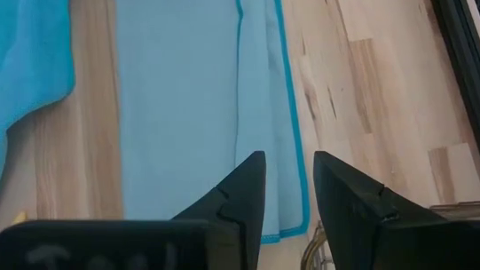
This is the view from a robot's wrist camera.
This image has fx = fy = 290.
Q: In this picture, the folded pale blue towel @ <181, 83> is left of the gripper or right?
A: left
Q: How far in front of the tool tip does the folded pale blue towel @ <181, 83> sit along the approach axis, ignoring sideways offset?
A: 16.7 centimeters
